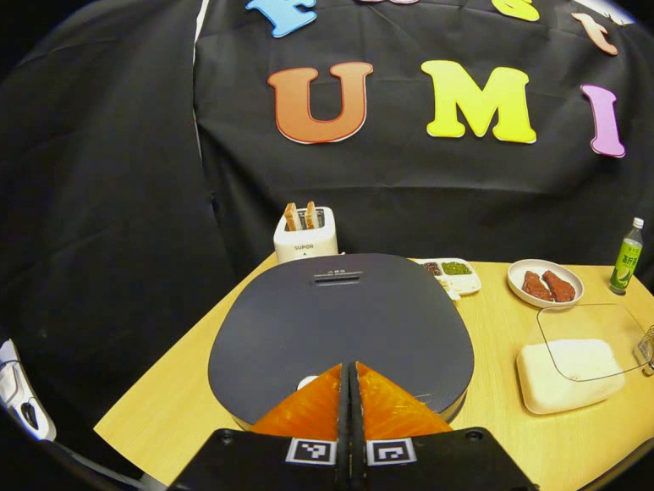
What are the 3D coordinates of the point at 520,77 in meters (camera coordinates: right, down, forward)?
(0.582, -0.615, 0.516)

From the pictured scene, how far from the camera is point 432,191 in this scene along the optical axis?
74.4 centimetres

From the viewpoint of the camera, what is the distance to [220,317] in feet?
1.706

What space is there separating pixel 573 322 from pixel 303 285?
547 millimetres

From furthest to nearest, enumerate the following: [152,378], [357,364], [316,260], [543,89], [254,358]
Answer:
[543,89]
[152,378]
[316,260]
[254,358]
[357,364]

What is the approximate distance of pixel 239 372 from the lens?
6.16 inches

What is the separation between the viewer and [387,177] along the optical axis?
2.491 ft

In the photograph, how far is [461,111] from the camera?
63.3 centimetres

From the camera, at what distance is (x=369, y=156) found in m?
0.747

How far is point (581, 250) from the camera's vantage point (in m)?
0.658

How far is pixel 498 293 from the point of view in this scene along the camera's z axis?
0.497m

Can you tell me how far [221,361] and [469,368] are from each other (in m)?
0.168

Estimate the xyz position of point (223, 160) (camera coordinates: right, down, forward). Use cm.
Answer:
(-35.5, -32.3, 82.6)

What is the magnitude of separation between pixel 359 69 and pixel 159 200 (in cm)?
76.5

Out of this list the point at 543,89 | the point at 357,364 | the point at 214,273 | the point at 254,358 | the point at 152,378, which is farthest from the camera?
the point at 214,273

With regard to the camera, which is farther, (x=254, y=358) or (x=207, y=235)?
(x=207, y=235)

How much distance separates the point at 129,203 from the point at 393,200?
2.673 feet

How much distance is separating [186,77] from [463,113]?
0.918 m

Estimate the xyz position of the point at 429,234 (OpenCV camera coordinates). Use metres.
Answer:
(0.317, -0.041, 0.796)

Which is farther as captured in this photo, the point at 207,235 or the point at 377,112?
the point at 207,235

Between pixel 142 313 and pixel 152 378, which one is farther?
pixel 142 313

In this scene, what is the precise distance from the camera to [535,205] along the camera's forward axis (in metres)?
0.665

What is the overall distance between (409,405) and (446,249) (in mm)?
792
